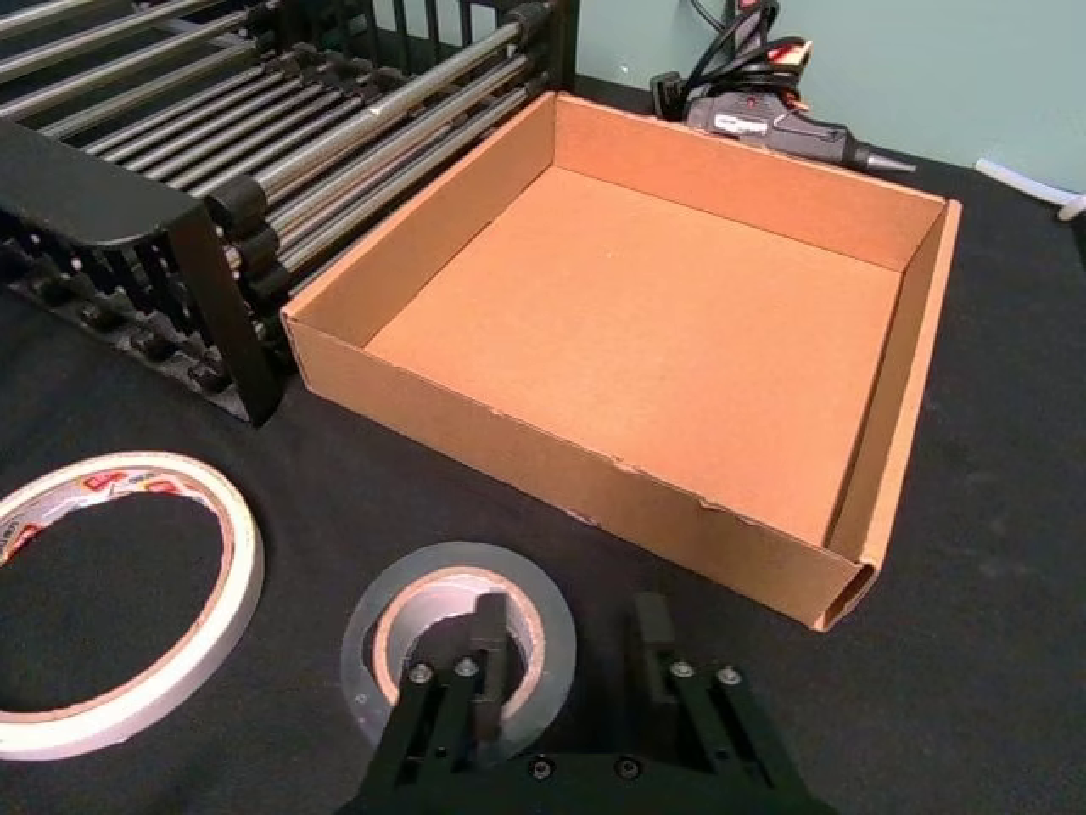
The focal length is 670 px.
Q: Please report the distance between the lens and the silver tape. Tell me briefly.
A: Estimated at 18.4 cm.
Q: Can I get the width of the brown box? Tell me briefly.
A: Something like 20.2 cm.
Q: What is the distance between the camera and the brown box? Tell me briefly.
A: Somewhere near 21.5 cm.
